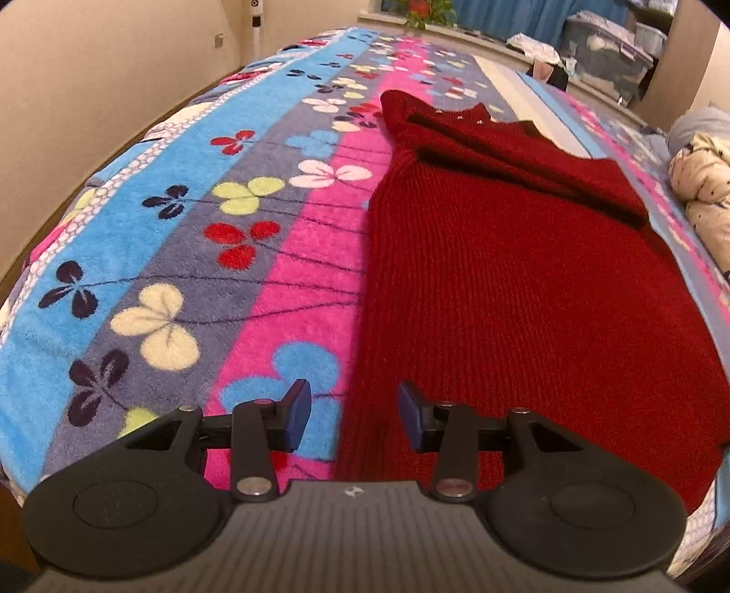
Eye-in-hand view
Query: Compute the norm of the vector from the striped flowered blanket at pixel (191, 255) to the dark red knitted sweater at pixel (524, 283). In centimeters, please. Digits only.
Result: 27.4
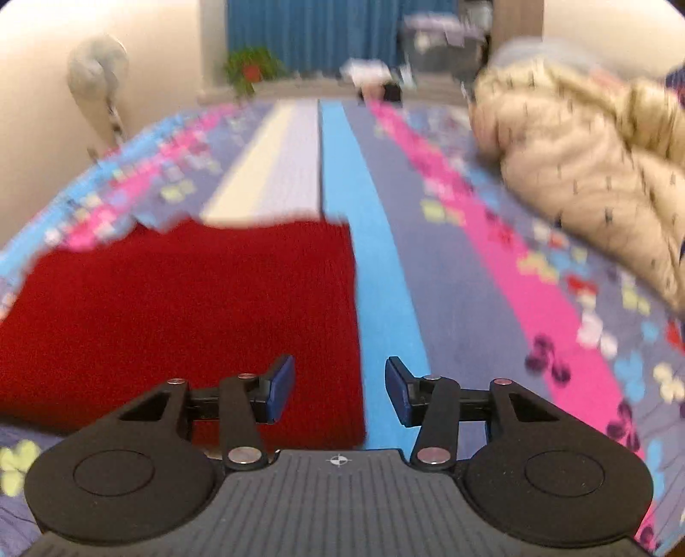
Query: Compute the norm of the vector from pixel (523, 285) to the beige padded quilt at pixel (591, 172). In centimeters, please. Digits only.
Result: 31.3
